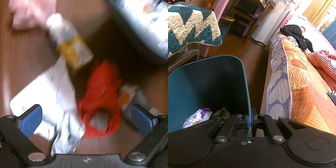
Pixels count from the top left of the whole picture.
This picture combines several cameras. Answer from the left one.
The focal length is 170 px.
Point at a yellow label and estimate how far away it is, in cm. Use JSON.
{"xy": [69, 42], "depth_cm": 34.1}
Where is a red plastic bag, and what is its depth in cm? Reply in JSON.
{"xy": [102, 94], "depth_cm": 29.7}
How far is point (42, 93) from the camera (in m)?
0.328
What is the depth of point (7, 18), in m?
0.380
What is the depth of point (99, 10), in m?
0.444
